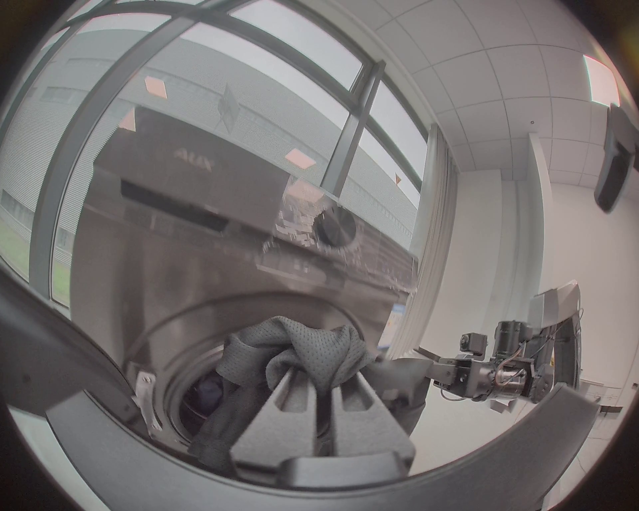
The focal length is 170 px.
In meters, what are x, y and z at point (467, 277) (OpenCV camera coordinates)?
(1.983, 0.313, 1.867)

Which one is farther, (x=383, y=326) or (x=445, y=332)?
(x=445, y=332)

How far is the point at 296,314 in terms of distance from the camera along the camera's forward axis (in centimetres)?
23.6

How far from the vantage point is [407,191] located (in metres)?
1.715

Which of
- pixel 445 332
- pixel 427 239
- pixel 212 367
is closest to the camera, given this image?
pixel 212 367

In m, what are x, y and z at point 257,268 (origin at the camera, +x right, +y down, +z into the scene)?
(-0.070, 0.015, 0.189)

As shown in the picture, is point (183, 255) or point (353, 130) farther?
point (353, 130)

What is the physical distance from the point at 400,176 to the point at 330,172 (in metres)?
0.965

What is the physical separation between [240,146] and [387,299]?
0.357 m

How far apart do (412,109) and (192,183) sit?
8.384 feet

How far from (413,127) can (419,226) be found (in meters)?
1.254

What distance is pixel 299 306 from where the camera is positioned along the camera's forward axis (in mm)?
236

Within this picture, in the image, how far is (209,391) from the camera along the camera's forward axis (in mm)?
318

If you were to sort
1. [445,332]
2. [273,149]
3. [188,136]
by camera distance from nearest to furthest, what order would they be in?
1. [188,136]
2. [273,149]
3. [445,332]

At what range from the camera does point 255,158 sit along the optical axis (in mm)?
174

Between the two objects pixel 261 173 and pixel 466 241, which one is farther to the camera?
pixel 466 241

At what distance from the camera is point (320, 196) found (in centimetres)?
22.6

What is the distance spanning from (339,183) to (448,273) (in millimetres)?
2113

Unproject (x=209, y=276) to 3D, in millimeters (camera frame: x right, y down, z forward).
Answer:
(-116, 23, 163)

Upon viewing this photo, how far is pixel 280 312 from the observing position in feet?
0.730

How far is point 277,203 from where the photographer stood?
188mm

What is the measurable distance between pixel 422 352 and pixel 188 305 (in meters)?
2.783

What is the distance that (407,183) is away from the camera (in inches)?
66.64
